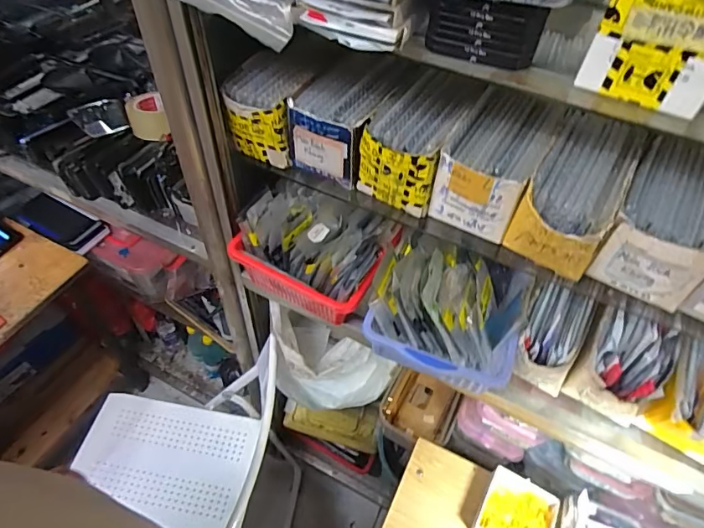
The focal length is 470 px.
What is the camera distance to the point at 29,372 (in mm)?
1311

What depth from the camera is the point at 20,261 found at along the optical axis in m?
0.988

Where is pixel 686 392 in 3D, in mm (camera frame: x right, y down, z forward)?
(386, 148, 552)

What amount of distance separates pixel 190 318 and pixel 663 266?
0.923 metres

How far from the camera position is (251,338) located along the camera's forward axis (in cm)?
92.0

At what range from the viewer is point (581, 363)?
1.985 ft

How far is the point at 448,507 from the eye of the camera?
0.754 meters

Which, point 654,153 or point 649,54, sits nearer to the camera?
point 649,54

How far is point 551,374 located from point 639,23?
0.409m

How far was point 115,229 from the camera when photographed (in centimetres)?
109.2

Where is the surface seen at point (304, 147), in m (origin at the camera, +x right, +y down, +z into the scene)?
(-0.058, -0.141, 0.570)

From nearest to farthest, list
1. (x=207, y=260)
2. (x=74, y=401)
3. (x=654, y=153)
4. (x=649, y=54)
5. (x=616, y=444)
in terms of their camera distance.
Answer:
(x=649, y=54)
(x=654, y=153)
(x=616, y=444)
(x=207, y=260)
(x=74, y=401)

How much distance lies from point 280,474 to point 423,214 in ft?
4.479

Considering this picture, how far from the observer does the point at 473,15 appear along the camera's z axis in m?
0.382

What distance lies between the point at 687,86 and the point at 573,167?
153mm

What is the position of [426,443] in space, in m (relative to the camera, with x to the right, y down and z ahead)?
(0.128, 0.310, 0.831)

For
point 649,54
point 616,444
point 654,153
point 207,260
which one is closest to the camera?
point 649,54

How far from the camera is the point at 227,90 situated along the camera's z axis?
553 mm

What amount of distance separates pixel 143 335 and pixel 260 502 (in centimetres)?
65.9

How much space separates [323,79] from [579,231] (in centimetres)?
34.5

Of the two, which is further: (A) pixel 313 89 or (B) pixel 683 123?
(A) pixel 313 89

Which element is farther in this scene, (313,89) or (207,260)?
(207,260)

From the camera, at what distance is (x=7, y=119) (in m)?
0.891
